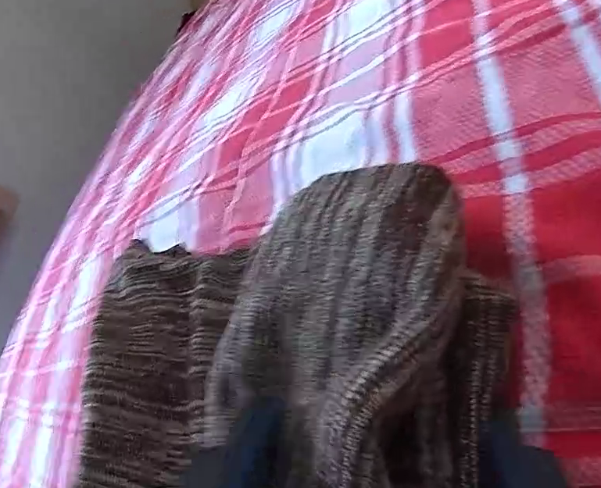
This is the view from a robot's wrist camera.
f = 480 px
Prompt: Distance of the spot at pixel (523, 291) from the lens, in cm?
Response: About 11 cm.

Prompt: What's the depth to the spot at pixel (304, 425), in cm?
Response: The depth is 10 cm.

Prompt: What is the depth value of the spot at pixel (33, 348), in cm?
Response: Around 55 cm.

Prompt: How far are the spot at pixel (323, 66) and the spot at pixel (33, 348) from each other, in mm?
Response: Estimated: 505 mm.

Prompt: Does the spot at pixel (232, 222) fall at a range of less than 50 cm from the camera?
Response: Yep

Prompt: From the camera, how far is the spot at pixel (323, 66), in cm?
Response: Roughly 30 cm.

